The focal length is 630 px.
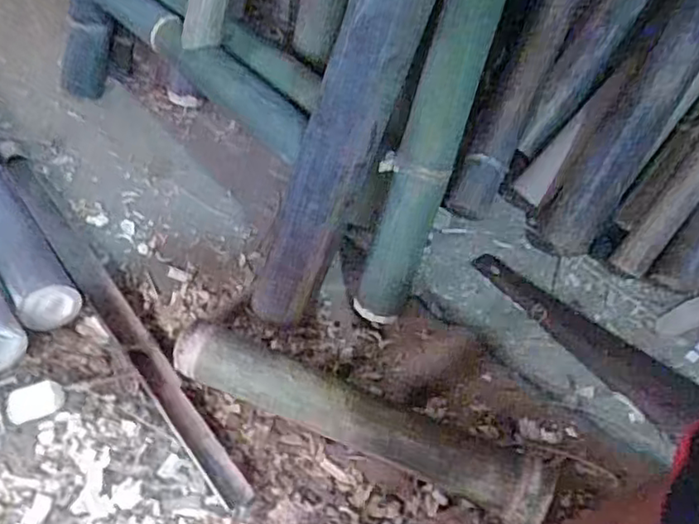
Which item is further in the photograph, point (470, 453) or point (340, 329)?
point (340, 329)

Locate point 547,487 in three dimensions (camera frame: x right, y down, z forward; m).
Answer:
(0.188, 0.214, 0.625)

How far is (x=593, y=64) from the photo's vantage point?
3.138ft

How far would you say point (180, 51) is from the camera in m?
0.821

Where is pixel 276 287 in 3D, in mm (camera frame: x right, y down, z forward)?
(-89, 31, 760)

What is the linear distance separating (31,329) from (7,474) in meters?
0.180

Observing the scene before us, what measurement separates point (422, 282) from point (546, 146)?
324 millimetres

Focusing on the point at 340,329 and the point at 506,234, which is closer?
the point at 340,329

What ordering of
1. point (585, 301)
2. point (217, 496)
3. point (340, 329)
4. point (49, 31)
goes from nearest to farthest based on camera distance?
point (217, 496) < point (340, 329) < point (585, 301) < point (49, 31)

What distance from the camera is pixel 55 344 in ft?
2.460

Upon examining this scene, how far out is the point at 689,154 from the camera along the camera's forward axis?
2.918ft

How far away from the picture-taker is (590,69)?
95.9 cm

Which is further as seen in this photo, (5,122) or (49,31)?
(49,31)

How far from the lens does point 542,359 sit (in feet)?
2.640

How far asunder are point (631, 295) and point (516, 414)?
0.271m

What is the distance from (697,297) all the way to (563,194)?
0.220m

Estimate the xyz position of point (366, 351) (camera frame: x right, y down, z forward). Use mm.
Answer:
(20, 108, 773)

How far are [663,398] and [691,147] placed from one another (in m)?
0.355

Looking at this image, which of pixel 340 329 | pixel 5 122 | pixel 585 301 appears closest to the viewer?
pixel 340 329

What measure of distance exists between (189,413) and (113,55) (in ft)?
2.439

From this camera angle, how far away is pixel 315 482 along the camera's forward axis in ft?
2.183

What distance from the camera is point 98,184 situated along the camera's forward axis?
944 millimetres

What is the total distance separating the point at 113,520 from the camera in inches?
23.99
